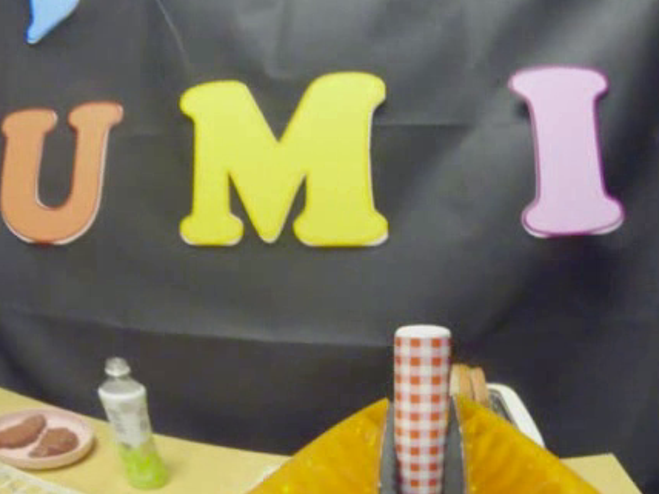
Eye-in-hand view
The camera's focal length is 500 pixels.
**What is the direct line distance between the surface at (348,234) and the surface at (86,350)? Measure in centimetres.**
approx 56.1 centimetres

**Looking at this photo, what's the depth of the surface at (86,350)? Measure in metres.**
Somewhere near 0.841 metres.

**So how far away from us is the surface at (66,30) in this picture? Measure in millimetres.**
That's 835 millimetres.

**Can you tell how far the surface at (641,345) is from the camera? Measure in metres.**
That's 0.664 metres.

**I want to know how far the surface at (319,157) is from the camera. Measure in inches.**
Its depth is about 30.2 inches.

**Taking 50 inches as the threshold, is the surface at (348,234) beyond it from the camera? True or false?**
False

